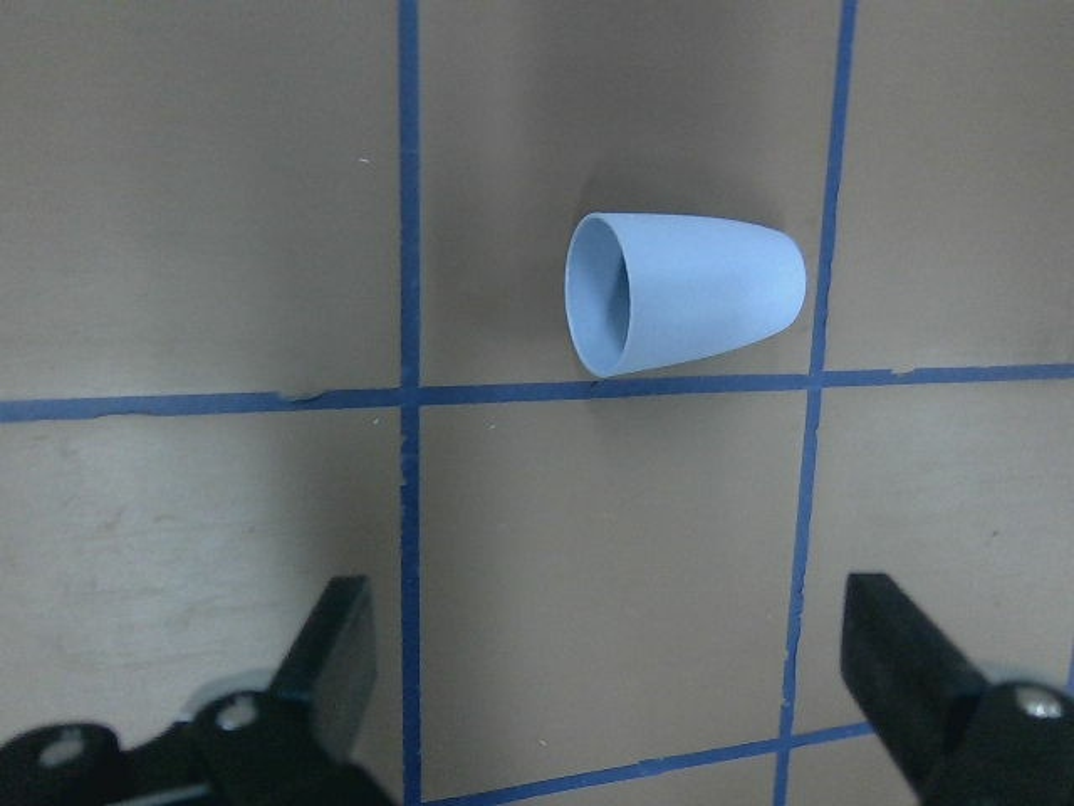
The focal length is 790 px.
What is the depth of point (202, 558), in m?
0.39
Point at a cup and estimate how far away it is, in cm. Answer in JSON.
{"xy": [665, 289], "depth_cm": 35.5}
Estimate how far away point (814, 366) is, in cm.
47.0
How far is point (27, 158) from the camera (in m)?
0.34
